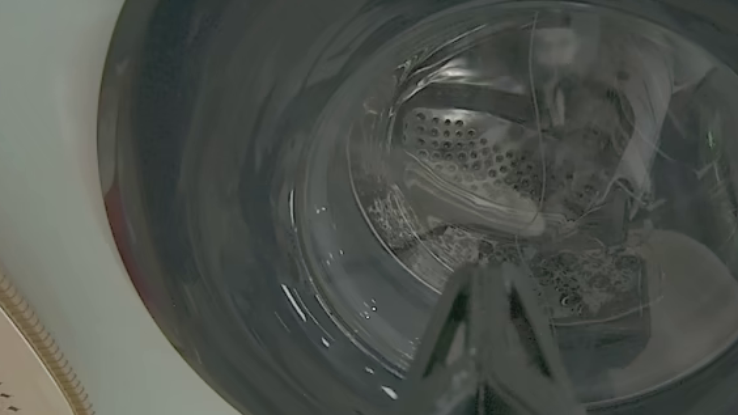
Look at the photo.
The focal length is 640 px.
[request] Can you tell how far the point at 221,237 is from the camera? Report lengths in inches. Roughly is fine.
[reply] Depth: 16 in.
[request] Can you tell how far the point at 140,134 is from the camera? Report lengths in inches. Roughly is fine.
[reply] Depth: 15 in.
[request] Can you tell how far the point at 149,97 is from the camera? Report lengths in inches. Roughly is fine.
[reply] Depth: 15 in.
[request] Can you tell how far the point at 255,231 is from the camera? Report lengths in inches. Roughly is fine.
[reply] Depth: 16 in.
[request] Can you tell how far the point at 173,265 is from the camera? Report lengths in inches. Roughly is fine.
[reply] Depth: 16 in.
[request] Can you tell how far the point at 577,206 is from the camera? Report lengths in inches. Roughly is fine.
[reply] Depth: 16 in.
